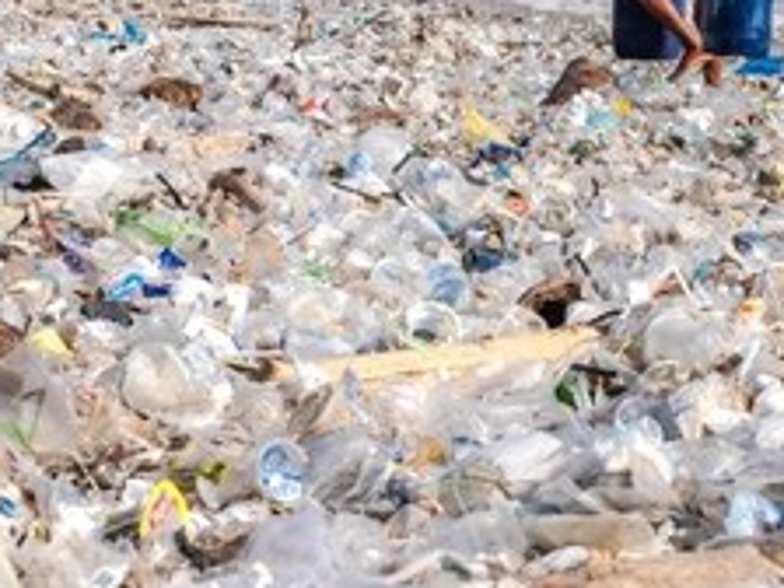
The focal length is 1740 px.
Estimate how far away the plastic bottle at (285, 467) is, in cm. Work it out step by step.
Edges: (282, 438), (282, 505)
True size ≈ 12.1 cm
Size in the image = 505 - 438 = 67 px
Depth = focal length · true size / size in the image = 1740 · 12.1 / 67 = 314.2 cm
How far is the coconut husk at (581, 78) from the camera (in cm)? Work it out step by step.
Edges: (540, 102), (612, 72)
True size ≈ 38.5 cm
Size in the image = √((612 - 540)² + (102 - 72)²) = 78 px
Depth = focal length · true size / size in the image = 1740 · 38.5 / 78 = 858.8 cm
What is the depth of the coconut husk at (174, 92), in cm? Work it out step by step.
Edges: (140, 86), (201, 102)
True size ≈ 30.0 cm
Size in the image = √((201 - 140)² + (102 - 86)²) = 63 px
Depth = focal length · true size / size in the image = 1740 · 30.0 / 63 = 828.6 cm
